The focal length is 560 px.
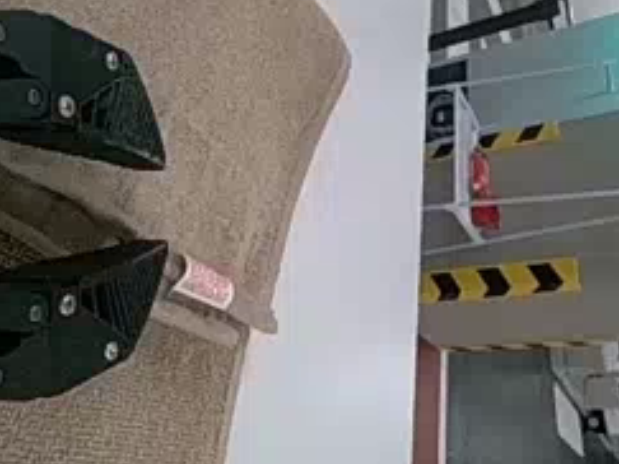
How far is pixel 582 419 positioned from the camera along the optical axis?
7.783 meters

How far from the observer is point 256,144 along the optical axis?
0.298 metres

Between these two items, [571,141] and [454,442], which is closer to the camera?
[571,141]

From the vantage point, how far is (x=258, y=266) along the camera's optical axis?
11.29 inches

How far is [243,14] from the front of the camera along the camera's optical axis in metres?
0.307

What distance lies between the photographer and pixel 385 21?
516mm

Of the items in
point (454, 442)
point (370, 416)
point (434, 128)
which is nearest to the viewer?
point (370, 416)

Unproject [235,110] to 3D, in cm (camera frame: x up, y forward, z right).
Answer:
(6.3, 28.9, -3.8)

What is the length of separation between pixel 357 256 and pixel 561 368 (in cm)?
677.6

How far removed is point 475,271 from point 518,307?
27.1 cm

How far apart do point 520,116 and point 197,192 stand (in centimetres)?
229.0

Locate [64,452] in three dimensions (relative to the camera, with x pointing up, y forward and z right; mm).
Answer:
(-73, 195, -81)

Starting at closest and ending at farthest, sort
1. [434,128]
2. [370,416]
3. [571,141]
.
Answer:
1. [370,416]
2. [571,141]
3. [434,128]

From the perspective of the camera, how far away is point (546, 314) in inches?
87.65

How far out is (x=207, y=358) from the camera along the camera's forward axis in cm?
25.3

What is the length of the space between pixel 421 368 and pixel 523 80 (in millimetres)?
1449

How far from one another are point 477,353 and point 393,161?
3.557 meters

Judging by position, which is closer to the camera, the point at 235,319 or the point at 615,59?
the point at 235,319

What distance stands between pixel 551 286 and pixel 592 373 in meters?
5.462

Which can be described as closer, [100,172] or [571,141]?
[100,172]

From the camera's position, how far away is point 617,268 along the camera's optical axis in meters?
1.843

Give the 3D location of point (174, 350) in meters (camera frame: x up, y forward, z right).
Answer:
(-0.049, 0.240, -0.056)

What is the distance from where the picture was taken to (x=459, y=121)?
2.015 meters
